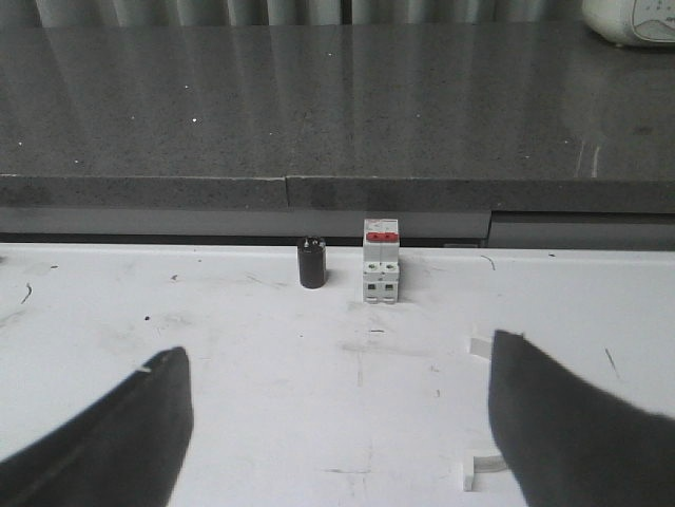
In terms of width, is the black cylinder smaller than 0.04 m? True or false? True
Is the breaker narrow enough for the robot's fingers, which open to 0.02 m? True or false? False
